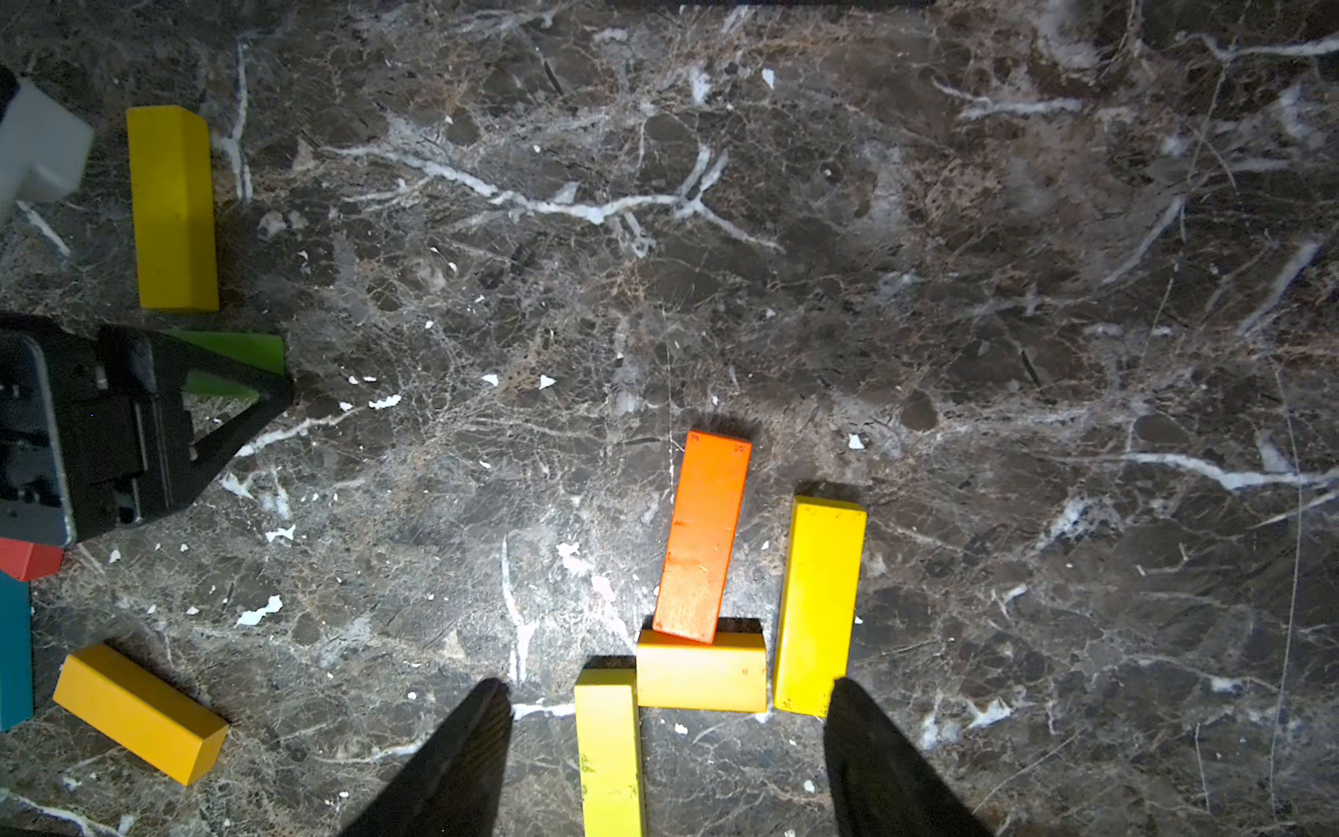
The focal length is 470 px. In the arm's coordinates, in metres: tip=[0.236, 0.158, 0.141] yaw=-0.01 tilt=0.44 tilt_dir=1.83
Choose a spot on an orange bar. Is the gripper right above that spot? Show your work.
Orange bar: pixel (713, 472)
Going straight down, the gripper lands at: (698, 534)
Gap right in the image ≈ 0.007 m
Gap up in the image ≈ 0.027 m
Image right, in the arm's axes = (cos(yaw), sin(yaw)) = (cos(-0.01), sin(-0.01)) = (1.000, -0.010)
Image up, in the arm's axes = (-sin(yaw), cos(yaw)) = (0.010, 1.000)
Move = gap right * image right + gap up * image up = 0.007 * (1.000, -0.010) + 0.027 * (0.010, 1.000) = (0.007, 0.027) m
Goal = tip + move = (0.236, 0.158) + (0.007, 0.027) = (0.243, 0.185) m
Length of the move = sqrt(0.007^2 + 0.027^2) = 0.028 m
Lined up (within 0.02 m)? 0.028 >= 0.02, so no
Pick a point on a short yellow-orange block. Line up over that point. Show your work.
Short yellow-orange block: pixel (690, 675)
Going straight down, the gripper lands at: (698, 534)
Gap right in the image ≈ -0.003 m
Gap up in the image ≈ -0.062 m
Image right, in the arm's axes = (cos(yaw), sin(yaw)) = (cos(-0.01), sin(-0.01)) = (1.000, -0.010)
Image up, in the arm's axes = (-sin(yaw), cos(yaw)) = (0.010, 1.000)
Move = gap right * image right + gap up * image up = -0.003 * (1.000, -0.010) + (-0.062) * (0.010, 1.000) = (-0.004, -0.062) m
Goal = tip + move = (0.236, 0.158) + (-0.004, -0.062) = (0.232, 0.096) m
Length of the move = sqrt((-0.004)^2 + (-0.062)^2) = 0.062 m
Lined up before the move (within 0.02 m)? 0.062 >= 0.02, so no
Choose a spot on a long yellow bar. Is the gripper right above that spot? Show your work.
Long yellow bar: pixel (607, 687)
Going straight down, the gripper lands at: (698, 534)
Gap right in the image ≈ -0.043 m
Gap up in the image ≈ -0.070 m
Image right, in the arm's axes = (cos(yaw), sin(yaw)) = (cos(-0.01), sin(-0.01)) = (1.000, -0.010)
Image up, in the arm's axes = (-sin(yaw), cos(yaw)) = (0.010, 1.000)
Move = gap right * image right + gap up * image up = -0.043 * (1.000, -0.010) + (-0.070) * (0.010, 1.000) = (-0.044, -0.070) m
Goal = tip + move = (0.236, 0.158) + (-0.044, -0.070) = (0.192, 0.088) m
Length of the move = sqrt((-0.044)^2 + (-0.070)^2) = 0.083 m
Lined up (within 0.02 m)? 0.083 >= 0.02, so no
